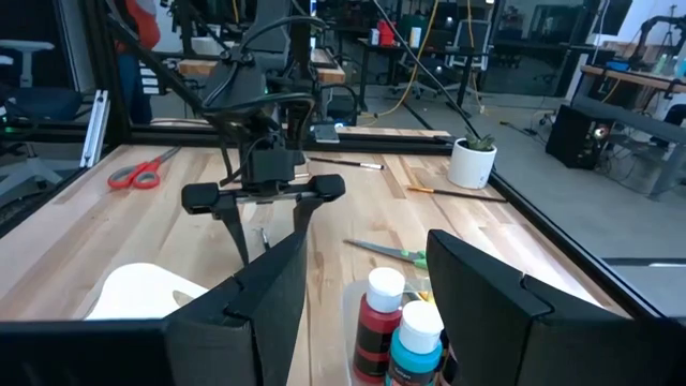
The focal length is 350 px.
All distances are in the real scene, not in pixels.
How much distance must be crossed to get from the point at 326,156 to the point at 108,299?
0.510m

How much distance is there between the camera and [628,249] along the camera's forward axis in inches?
82.08

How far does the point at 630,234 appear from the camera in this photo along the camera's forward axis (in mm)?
2239

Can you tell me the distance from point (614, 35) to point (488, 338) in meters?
4.615

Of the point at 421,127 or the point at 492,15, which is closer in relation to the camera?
the point at 421,127

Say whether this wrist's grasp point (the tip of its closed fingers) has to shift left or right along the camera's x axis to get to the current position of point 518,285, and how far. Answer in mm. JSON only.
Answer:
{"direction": "right", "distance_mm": 25}

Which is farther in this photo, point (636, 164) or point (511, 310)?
point (636, 164)

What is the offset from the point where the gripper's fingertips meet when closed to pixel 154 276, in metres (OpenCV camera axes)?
(-0.165, 0.052, 0.178)

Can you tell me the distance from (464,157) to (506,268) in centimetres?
58.5

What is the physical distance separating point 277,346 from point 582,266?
0.507m

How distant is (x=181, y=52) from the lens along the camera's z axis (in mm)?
1745

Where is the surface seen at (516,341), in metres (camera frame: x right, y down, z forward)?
(0.032, 0.027, 0.063)

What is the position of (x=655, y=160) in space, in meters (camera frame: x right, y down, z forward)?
(2.598, -0.253, 2.861)

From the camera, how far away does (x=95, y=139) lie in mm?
630

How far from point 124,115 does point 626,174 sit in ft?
12.414

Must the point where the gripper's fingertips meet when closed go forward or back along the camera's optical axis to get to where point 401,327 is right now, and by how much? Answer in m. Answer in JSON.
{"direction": "forward", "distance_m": 0.125}

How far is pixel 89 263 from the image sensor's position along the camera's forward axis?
391mm

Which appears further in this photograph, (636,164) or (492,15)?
(492,15)

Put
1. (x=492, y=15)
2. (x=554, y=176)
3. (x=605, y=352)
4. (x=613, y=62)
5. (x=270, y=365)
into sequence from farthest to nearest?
(x=492, y=15) → (x=613, y=62) → (x=554, y=176) → (x=270, y=365) → (x=605, y=352)

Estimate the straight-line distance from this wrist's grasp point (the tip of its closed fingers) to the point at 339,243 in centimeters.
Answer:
35.7

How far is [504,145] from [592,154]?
2.514ft

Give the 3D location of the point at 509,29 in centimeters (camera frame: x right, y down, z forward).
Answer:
(218.7, -210.7, 451.7)

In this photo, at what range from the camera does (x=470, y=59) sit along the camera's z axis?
4.456m

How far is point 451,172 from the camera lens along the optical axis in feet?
2.170

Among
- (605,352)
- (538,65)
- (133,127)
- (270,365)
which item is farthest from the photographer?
(538,65)

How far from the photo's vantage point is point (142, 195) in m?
0.528

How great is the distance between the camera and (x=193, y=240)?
1.450 ft
